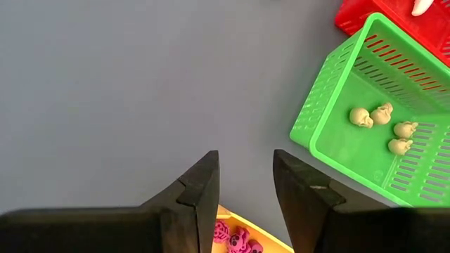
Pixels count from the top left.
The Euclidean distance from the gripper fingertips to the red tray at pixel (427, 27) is 27.3 cm.
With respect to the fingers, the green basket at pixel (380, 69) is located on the right.
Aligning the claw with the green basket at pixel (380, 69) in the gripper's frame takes 13.0 cm to the right and 3.3 cm up.
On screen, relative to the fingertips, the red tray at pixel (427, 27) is higher.
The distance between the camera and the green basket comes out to 20.3 cm.
